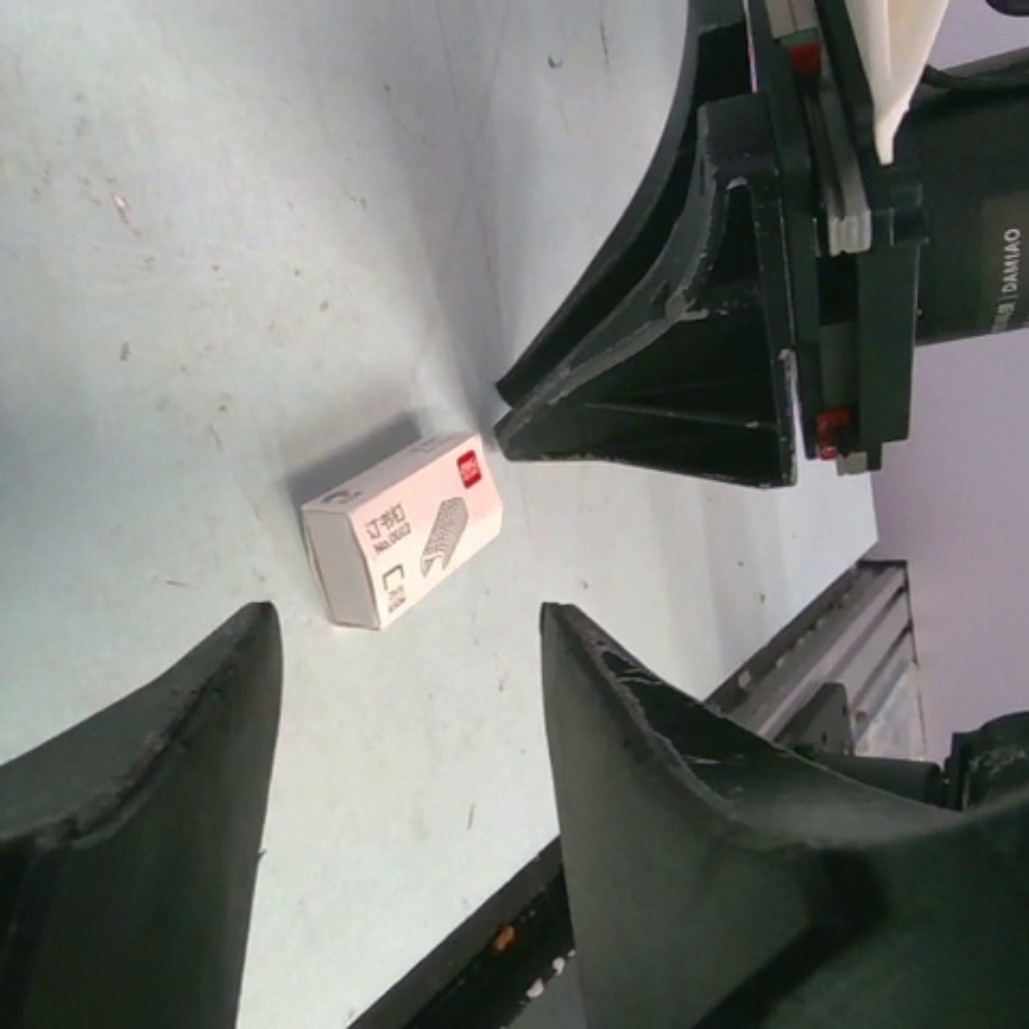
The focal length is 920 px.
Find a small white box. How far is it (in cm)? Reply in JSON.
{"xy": [404, 524], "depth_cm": 21.2}
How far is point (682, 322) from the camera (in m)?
0.215
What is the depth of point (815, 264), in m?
0.178
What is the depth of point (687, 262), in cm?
18.6
